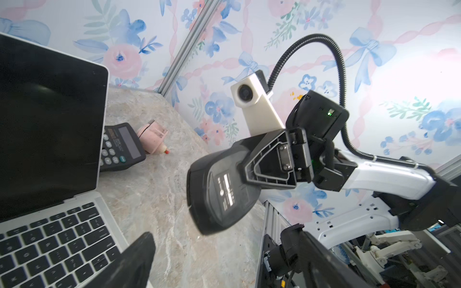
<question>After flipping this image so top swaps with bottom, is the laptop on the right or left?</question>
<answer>Left</answer>
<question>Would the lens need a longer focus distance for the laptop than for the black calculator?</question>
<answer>No</answer>
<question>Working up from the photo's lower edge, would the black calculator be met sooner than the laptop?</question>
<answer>No</answer>
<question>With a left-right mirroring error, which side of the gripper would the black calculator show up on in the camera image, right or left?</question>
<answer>Right</answer>
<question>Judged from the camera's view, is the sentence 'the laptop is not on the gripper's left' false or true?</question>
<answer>False</answer>
